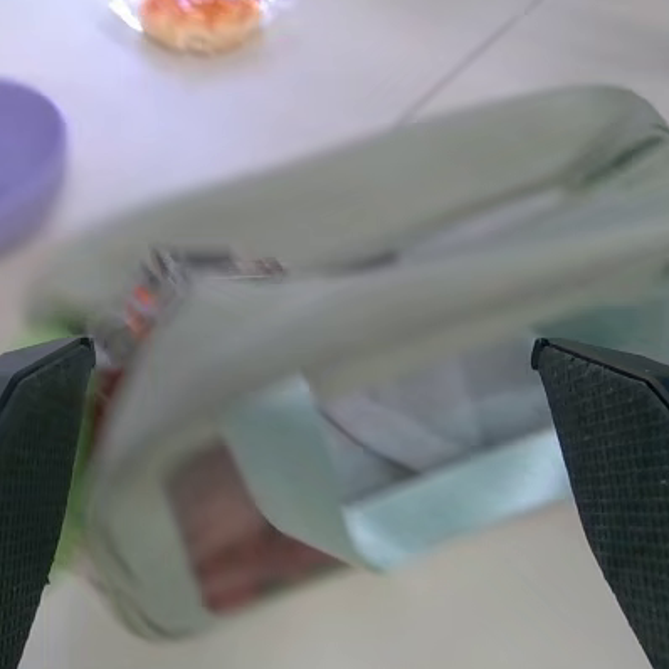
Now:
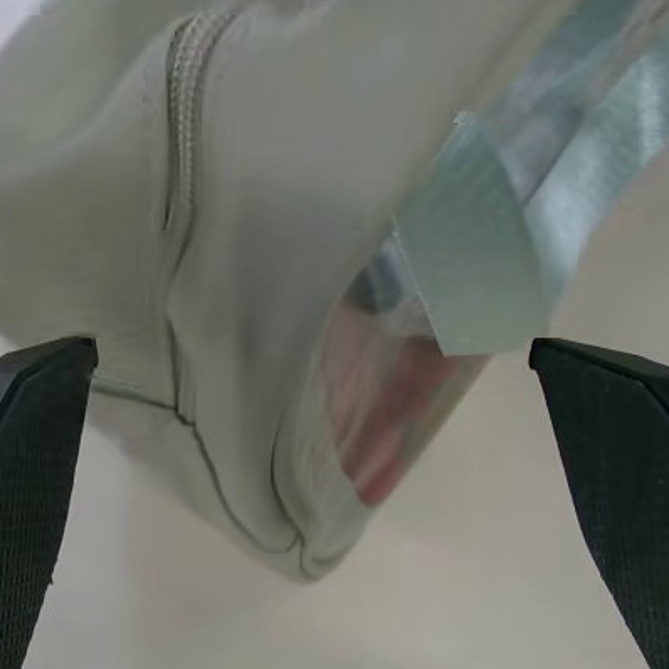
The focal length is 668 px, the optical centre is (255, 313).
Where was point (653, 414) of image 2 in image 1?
on the gripper
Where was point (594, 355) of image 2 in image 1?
on the gripper
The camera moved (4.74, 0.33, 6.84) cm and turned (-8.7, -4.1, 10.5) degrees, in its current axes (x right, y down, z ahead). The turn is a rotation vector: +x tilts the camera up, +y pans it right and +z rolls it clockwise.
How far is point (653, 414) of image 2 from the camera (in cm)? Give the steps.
In image 1: it moves with the camera, so can't triangulate
Depth by eye ≈ 7.4 cm
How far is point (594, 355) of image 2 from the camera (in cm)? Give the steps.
In image 1: it moves with the camera, so can't triangulate
Depth by eye ≈ 8.9 cm
